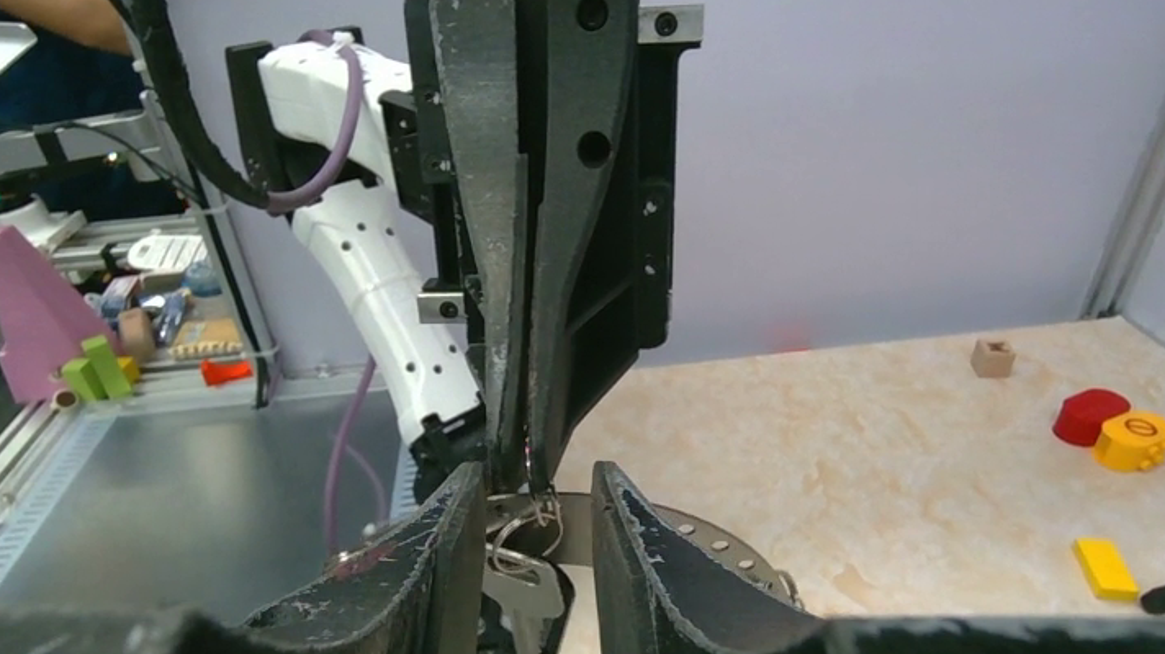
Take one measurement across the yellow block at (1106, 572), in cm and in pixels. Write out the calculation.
True size ≈ 4.8 cm
Opposite edges: (1089, 538), (1119, 598)
Size in the image = √((1119 - 1089)² + (598 - 538)²) = 67 px
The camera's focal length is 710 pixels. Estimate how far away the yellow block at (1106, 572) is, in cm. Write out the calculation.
Depth = focal length · true size / size in the image = 710 · 4.8 / 67 = 50.9 cm
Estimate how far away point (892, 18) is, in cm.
67.4
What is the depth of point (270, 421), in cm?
77.7
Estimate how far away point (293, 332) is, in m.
0.815
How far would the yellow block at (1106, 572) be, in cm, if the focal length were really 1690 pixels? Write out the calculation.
Depth = focal length · true size / size in the image = 1690 · 4.8 / 67 = 121.1 cm
